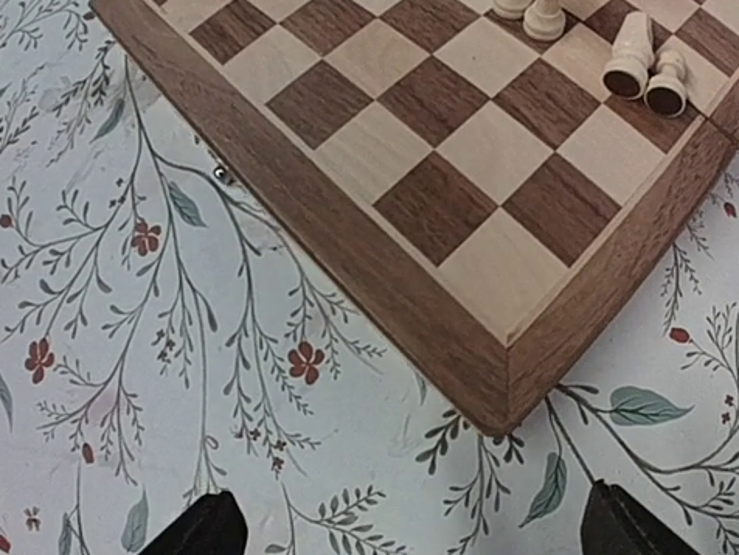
Point (142, 274) is less than 0.1 m from camera, true? Return a boolean. Answer: False
Tell me how far into the scene point (58, 400) sits, measured from the camera. Answer in metres. Roughly is fine. Answer: Around 0.19 m.
Let me know the depth of point (252, 307). Answer in metres. Roughly is fine. Answer: Depth: 0.20 m.
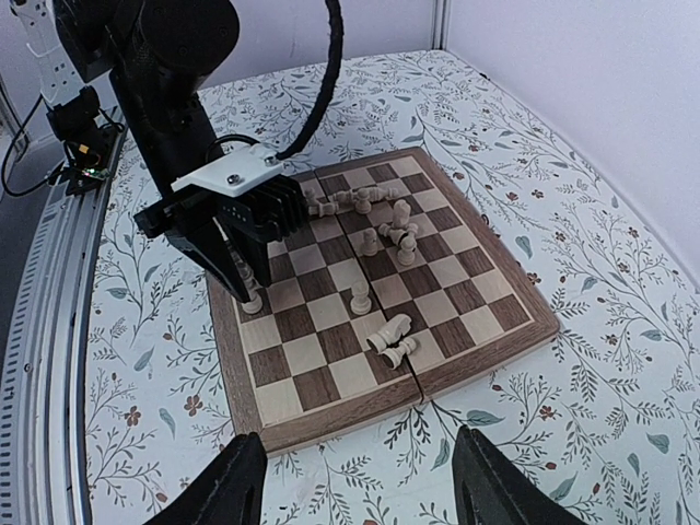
Point (525, 84) is less than 0.3 m from camera, true? Return a boolean. Answer: False
Tell me how far into the scene point (622, 234) sits, measured from the camera. Answer in metres. Roughly is fine. Answer: Around 0.39 m.
Let me know the depth of point (94, 373). Answer in metres. Roughly is fine. Answer: Depth: 0.30 m.
